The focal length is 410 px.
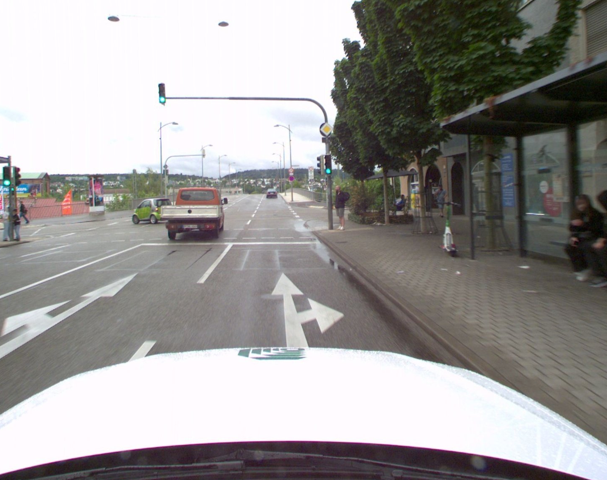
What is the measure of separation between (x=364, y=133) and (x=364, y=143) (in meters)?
0.54

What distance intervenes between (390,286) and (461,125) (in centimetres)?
398

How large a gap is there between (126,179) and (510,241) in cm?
7025

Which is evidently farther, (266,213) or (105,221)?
(266,213)

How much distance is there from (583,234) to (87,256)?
1094 cm

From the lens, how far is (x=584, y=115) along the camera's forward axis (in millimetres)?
7003

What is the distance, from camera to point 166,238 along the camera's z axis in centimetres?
1508

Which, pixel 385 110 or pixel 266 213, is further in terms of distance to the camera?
pixel 266 213

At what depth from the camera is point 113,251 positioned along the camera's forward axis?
11437 millimetres

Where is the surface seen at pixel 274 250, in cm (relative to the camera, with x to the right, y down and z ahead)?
(-87, 25, 1165)

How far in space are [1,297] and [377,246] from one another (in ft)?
28.0

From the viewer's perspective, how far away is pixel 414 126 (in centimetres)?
1301

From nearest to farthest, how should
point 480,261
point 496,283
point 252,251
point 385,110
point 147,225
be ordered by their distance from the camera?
point 496,283 < point 480,261 < point 252,251 < point 385,110 < point 147,225

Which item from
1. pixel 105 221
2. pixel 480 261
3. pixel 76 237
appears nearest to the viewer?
pixel 480 261

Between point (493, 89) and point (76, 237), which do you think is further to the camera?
point (76, 237)

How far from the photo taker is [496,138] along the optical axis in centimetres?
972

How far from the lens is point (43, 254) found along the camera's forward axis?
11.6 metres

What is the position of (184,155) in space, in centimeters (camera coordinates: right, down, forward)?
(-1276, -888, 4153)

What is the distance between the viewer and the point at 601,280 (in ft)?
20.5

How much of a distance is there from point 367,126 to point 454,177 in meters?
6.58

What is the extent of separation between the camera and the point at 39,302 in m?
5.89

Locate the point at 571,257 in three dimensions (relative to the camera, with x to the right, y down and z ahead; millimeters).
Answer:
(3978, 213, 6626)

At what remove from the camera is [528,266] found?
7834 millimetres
